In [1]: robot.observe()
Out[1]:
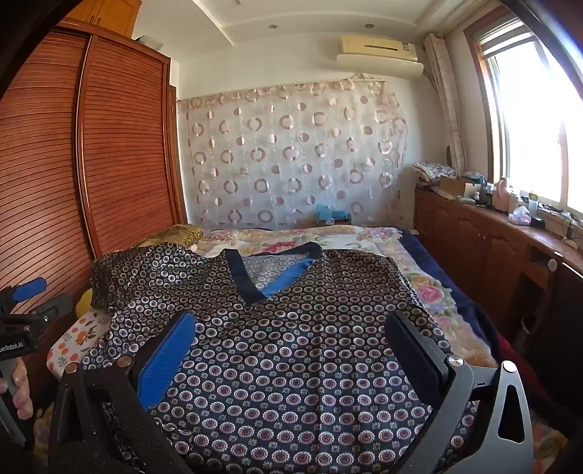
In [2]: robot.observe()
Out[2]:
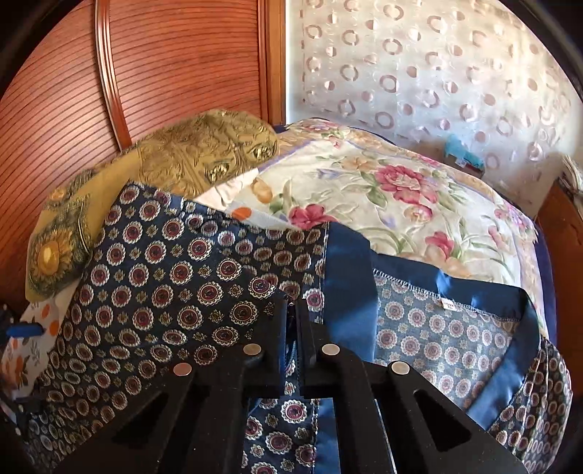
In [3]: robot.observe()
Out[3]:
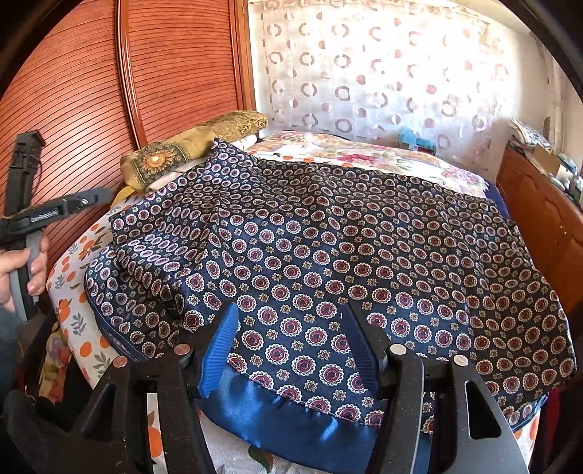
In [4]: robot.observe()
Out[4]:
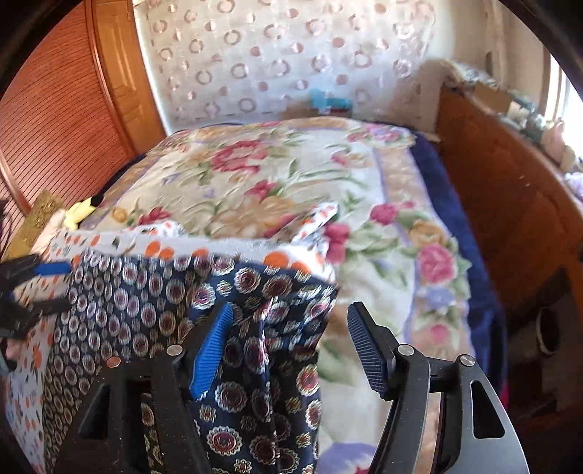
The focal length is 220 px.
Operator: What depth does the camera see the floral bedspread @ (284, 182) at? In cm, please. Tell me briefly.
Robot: Approximately 72 centimeters.
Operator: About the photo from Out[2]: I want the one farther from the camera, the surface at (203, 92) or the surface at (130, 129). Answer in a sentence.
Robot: I'd go with the surface at (203, 92).
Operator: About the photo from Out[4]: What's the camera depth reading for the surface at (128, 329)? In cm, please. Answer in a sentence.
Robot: That's 17 centimeters.
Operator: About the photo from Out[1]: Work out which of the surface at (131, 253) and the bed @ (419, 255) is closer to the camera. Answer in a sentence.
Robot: The surface at (131, 253) is closest.
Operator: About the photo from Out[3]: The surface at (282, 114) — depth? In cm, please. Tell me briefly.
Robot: Approximately 189 centimeters.
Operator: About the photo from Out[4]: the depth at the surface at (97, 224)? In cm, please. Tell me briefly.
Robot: Somewhere near 62 centimeters.
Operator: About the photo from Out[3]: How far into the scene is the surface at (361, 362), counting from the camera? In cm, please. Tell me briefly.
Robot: 9 centimeters or so.
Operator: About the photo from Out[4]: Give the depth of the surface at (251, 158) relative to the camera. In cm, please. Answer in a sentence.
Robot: The camera is 84 centimeters from the surface at (251, 158).
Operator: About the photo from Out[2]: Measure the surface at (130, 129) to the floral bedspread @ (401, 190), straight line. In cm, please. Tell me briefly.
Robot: About 87 centimeters.
